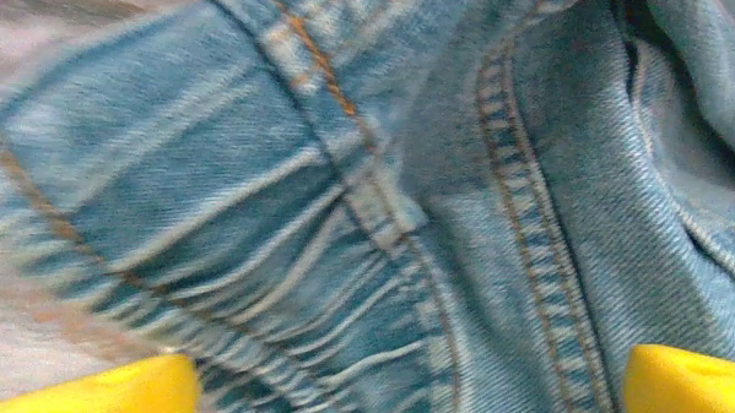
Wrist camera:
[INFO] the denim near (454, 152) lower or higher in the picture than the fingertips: higher
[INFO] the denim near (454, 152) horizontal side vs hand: right
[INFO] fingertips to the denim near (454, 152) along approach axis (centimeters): 4
